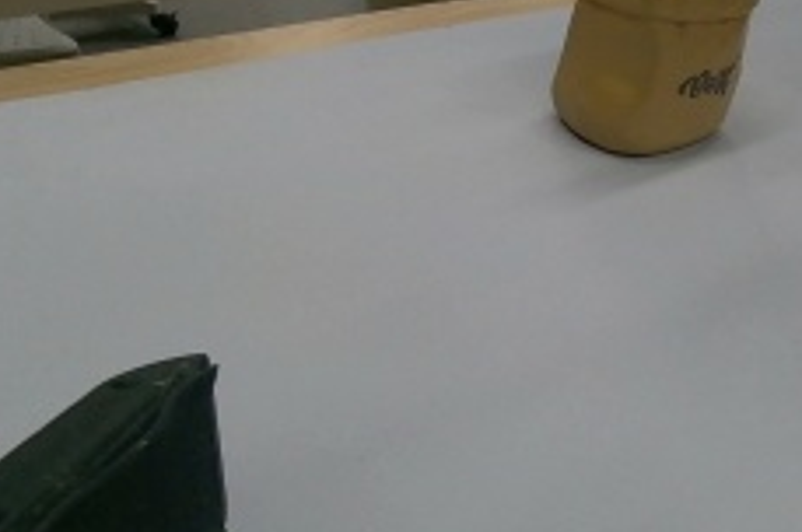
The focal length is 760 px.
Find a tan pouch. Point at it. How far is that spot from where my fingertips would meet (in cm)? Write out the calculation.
Where the fingertips would meet: pixel (552, 390), depth ≈ 11.4 cm
Tan pouch: pixel (653, 40), depth ≈ 30.7 cm
Forward = object depth - fingertip depth = 30.7 - 11.4 = 19.3 cm
Right of the fingertips ≈ 5.7 cm
Down from the fingertips ≈ -12.9 cm
Distance = √(forward² + right² + down²) = √(19.3² + 5.7² + (-12.9)²) = 23.9 cm
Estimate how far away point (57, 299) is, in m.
0.24
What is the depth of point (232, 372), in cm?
22.2
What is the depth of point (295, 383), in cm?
22.0
